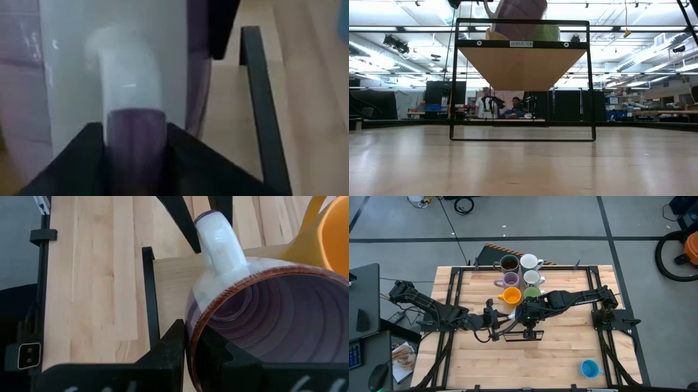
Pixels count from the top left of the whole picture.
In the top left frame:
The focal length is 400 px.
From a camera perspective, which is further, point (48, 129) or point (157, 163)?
point (48, 129)

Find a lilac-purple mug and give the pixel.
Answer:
(97, 91)

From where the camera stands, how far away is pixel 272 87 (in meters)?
0.48

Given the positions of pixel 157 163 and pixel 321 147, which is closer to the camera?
pixel 157 163

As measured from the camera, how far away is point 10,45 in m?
0.12

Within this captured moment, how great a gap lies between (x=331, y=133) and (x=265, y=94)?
238mm

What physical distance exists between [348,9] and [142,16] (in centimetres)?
45.4

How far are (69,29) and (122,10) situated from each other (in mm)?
16

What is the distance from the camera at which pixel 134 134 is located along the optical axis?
0.09m

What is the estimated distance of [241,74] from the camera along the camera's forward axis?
286mm

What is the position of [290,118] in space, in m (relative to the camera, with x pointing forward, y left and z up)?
(0.449, -0.119, -0.021)

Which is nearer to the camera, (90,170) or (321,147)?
(90,170)

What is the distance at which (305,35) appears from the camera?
0.55m

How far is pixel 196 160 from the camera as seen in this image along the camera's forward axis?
0.275 ft

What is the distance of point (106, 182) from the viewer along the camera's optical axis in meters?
0.09

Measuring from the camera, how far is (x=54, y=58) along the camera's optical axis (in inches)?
4.42

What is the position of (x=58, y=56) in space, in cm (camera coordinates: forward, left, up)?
(11.2, 3.4, 1.2)
